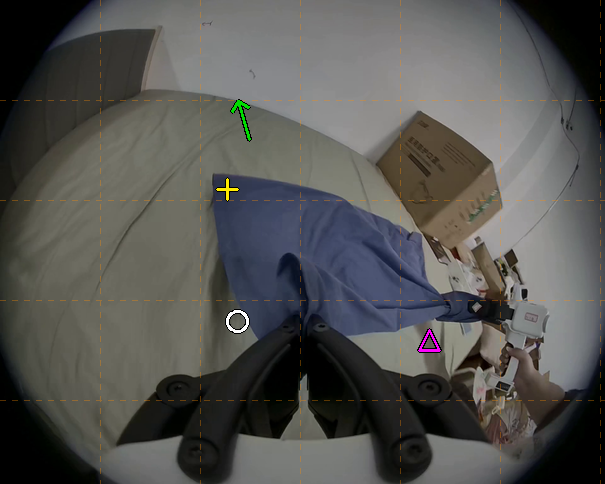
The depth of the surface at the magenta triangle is three hundred twenty-four millimetres.
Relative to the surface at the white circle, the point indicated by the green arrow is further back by four hundred seventy-eight millimetres.
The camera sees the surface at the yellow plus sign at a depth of two hundred sixty-two millimetres.
